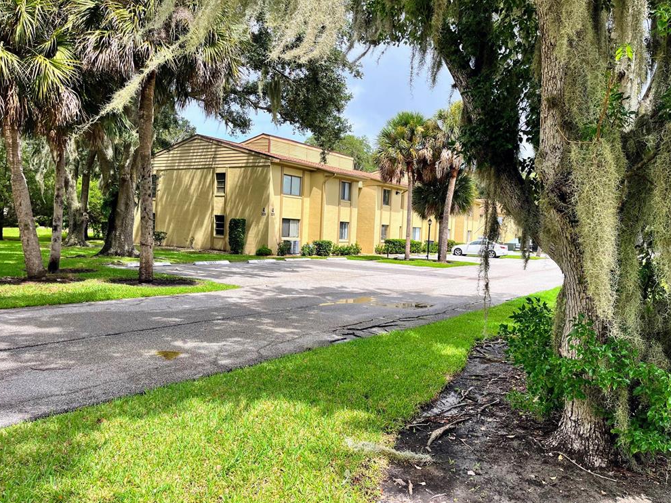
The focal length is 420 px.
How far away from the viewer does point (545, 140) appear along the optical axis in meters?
2.88

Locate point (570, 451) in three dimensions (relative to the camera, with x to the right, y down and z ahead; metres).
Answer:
(1.64, 1.39, 2.92)

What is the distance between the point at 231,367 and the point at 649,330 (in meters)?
3.94

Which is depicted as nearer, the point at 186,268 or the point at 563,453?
the point at 563,453

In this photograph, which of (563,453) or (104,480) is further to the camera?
(563,453)

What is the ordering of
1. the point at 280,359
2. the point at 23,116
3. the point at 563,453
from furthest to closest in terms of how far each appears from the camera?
the point at 23,116 > the point at 280,359 > the point at 563,453

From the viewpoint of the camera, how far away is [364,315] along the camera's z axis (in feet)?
26.9

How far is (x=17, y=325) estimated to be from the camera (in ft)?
20.9

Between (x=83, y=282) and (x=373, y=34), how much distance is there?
899 centimetres

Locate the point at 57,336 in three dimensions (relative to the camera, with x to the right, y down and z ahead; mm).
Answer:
(-3848, 1174, 5862)

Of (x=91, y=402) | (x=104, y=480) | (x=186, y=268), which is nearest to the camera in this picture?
(x=104, y=480)

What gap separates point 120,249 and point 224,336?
559 inches

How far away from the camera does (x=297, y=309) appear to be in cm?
860

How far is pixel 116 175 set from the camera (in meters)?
22.2

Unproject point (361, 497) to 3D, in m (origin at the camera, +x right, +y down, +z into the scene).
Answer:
(0.15, 1.42, 2.42)

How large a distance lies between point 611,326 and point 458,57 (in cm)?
263

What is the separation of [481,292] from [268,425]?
10.7m

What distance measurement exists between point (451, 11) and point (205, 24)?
2.38 meters

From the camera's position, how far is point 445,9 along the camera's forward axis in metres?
3.90

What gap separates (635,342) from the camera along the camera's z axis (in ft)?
8.72

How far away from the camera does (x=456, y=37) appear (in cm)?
387

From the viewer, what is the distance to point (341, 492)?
96.4 inches

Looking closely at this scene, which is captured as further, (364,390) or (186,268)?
(186,268)
